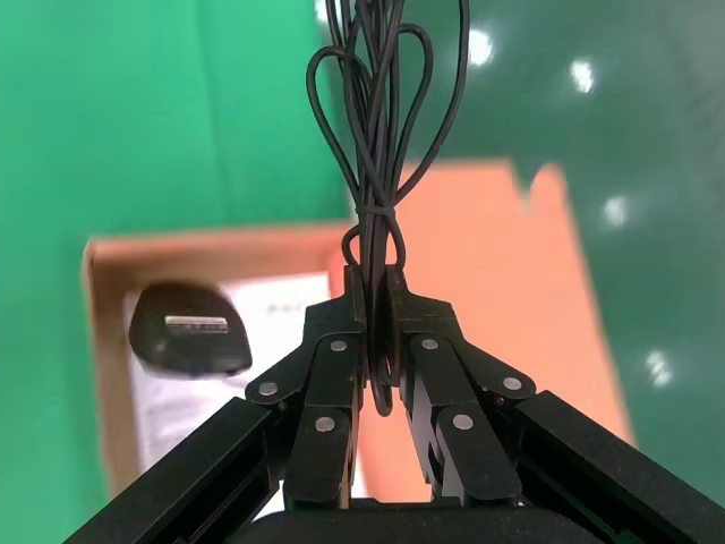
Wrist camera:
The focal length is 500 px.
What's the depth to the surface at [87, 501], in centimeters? ~27.4 cm
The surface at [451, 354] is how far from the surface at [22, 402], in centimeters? ~27.0 cm
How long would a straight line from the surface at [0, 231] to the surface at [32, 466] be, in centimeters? ~13.7 cm
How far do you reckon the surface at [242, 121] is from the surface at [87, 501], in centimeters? ~27.5 cm
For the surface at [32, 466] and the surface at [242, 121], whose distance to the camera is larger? The surface at [242, 121]
